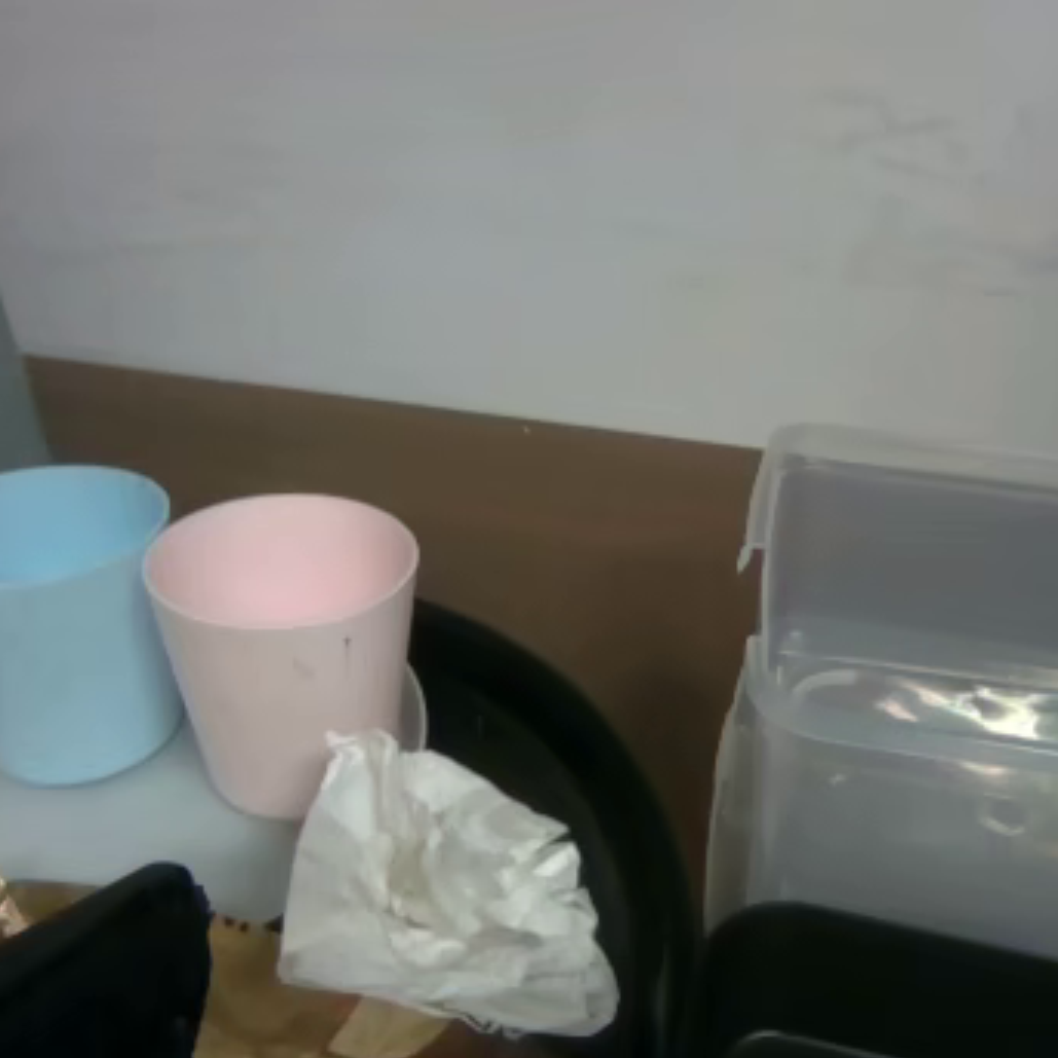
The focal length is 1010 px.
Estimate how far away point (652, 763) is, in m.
0.37
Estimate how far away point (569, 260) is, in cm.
59.1
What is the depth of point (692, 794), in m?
0.36
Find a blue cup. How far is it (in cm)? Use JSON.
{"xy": [13, 553], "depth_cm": 32.1}
